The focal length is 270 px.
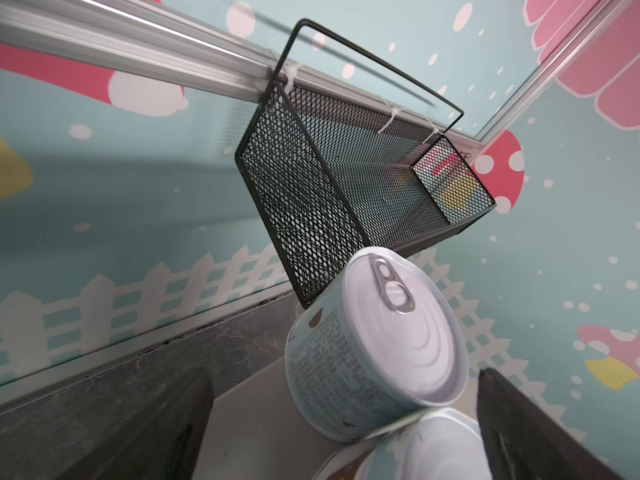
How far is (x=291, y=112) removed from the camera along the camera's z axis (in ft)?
0.634

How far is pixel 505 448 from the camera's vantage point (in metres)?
0.072

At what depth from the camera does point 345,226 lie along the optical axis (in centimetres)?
17.2

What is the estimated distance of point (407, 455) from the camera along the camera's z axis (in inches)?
3.38

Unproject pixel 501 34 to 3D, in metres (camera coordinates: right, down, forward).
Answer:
(0.295, -0.312, 0.401)

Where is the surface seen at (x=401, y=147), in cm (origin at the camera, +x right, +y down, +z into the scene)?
(13.3, -14.0, 41.7)

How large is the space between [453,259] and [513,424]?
795 mm

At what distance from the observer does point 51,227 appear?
9.84 inches

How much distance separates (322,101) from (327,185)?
0.121 m

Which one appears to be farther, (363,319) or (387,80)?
(387,80)

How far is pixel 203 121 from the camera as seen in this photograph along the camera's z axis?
250mm

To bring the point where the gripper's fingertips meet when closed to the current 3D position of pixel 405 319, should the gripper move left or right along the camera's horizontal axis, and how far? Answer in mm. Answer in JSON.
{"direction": "right", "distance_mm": 34}

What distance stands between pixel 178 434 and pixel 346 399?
61 mm

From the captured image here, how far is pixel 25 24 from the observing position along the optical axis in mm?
129

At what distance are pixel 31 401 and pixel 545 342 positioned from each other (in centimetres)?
96.6

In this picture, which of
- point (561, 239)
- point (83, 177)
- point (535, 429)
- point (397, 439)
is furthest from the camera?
point (561, 239)

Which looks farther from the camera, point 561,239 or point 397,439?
point 561,239

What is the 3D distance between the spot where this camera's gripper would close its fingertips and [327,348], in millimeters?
24

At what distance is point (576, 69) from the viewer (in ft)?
1.746

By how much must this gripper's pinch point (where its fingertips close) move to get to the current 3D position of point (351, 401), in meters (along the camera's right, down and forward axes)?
(0.006, 0.015, 0.018)

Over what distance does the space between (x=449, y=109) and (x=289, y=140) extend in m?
0.431

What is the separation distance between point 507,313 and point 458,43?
2.115 feet

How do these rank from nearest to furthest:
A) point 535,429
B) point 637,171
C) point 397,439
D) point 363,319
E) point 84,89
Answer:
point 535,429, point 397,439, point 363,319, point 84,89, point 637,171

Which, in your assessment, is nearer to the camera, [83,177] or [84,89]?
[84,89]

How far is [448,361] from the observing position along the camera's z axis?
0.407ft

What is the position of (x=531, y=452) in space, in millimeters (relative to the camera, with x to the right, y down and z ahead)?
(51, 48, 62)

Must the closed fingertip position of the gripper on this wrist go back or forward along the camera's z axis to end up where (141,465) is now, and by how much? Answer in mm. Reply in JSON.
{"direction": "back", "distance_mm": 20}
